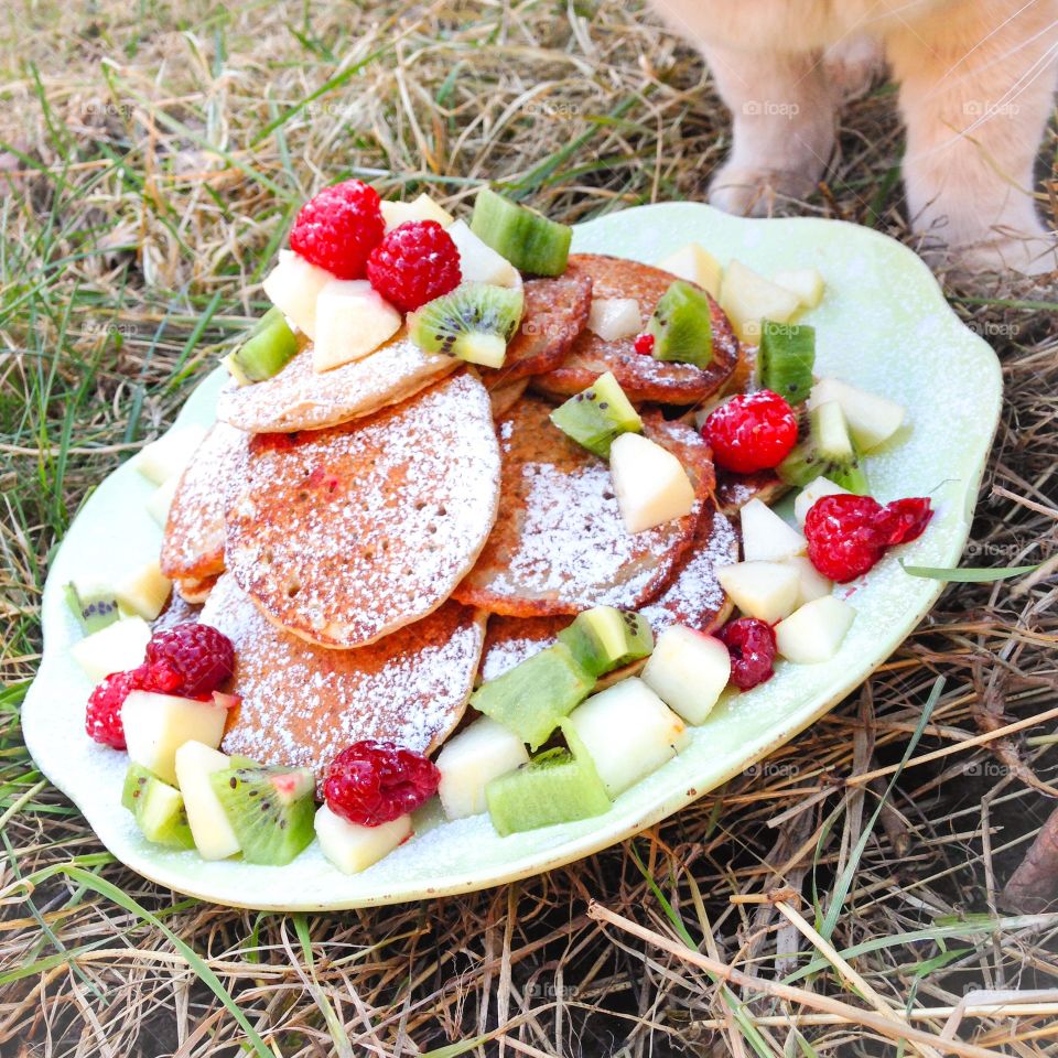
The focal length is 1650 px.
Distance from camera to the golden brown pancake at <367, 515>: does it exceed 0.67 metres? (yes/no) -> no
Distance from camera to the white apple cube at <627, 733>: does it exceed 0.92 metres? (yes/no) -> no
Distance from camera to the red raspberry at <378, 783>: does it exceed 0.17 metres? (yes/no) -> yes
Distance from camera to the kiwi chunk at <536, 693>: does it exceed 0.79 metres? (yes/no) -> no
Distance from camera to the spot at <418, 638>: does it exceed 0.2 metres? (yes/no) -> yes
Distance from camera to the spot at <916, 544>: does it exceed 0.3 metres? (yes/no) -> yes
